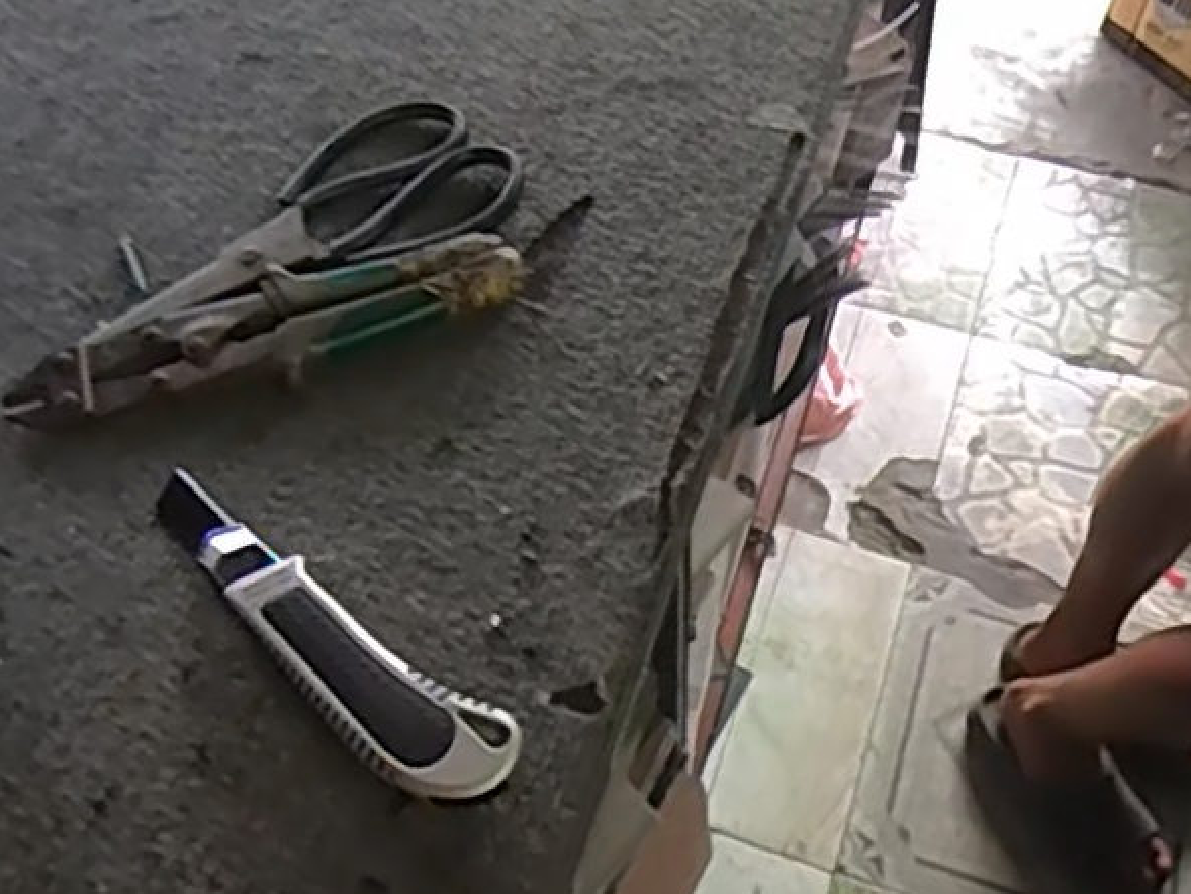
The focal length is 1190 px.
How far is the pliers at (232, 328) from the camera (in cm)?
49.0
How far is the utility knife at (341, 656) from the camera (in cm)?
41.1
